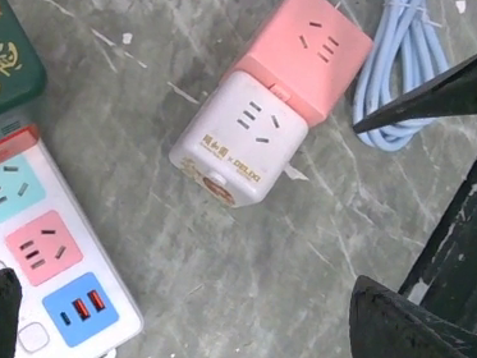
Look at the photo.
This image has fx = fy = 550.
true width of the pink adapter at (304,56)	5.9 centimetres.
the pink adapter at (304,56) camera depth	31.2 centimetres.
